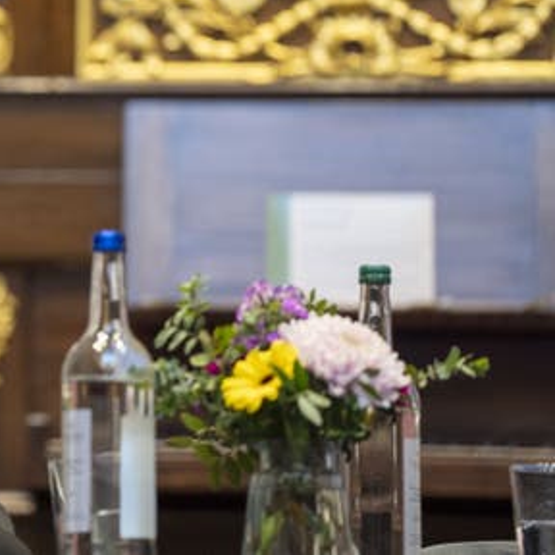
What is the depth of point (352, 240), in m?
9.266
